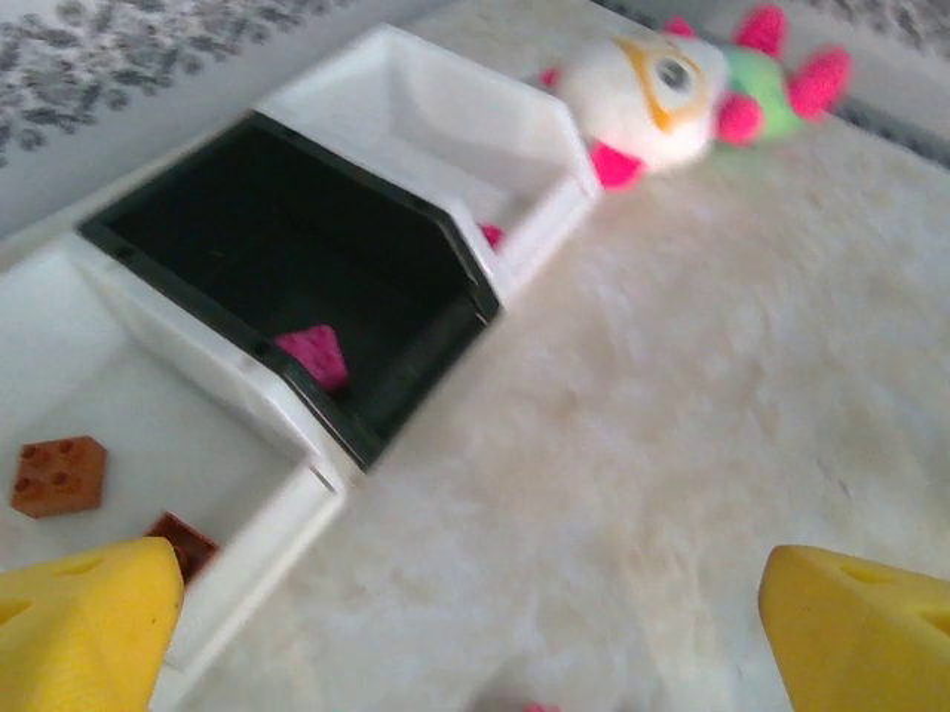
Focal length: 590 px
point-to-point distance the black bin located at 264,233–the orange lego located at 61,473 (centimeters): 18.5
the black bin depth (centimeters): 38.2
the black bin longest dimension (centimeters): 17.9
